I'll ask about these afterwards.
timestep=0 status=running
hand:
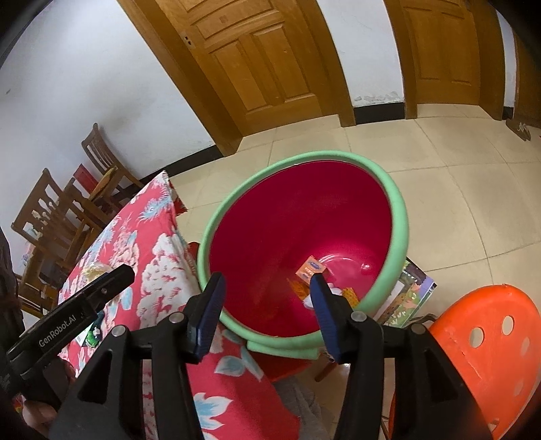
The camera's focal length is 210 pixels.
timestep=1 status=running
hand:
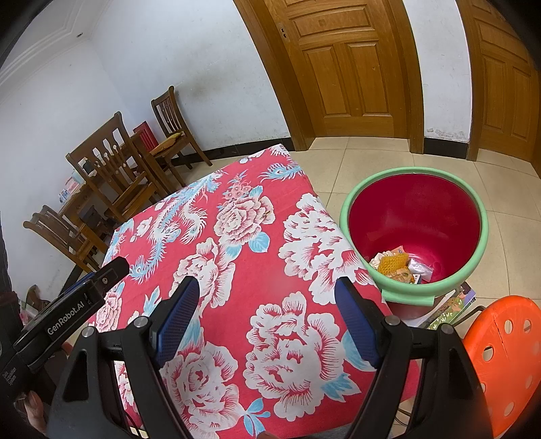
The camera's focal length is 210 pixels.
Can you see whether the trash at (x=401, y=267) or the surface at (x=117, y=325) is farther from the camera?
the trash at (x=401, y=267)
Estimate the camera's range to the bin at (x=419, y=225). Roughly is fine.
15 in
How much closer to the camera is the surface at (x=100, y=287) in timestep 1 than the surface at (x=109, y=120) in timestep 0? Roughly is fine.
44 in
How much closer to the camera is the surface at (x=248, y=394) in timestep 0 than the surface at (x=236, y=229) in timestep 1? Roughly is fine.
8 in
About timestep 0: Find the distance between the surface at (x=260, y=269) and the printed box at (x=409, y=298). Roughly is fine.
12 in
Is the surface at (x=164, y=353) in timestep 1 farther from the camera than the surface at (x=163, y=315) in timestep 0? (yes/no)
no
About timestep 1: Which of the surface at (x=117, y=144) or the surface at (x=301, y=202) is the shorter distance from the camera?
the surface at (x=301, y=202)
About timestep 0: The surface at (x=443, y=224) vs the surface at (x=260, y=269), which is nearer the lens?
the surface at (x=260, y=269)
